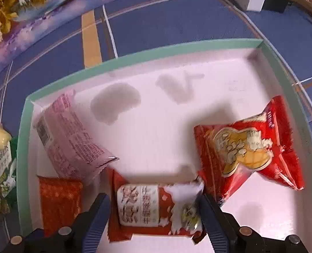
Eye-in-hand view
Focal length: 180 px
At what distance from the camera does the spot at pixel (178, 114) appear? 16.6 cm
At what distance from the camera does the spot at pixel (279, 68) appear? 14.1 cm
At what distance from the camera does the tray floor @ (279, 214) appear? 11.7 cm
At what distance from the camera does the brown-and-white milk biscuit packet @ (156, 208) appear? 11.5 cm
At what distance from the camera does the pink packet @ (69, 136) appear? 13.8 cm
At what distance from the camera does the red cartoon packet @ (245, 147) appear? 9.8 cm
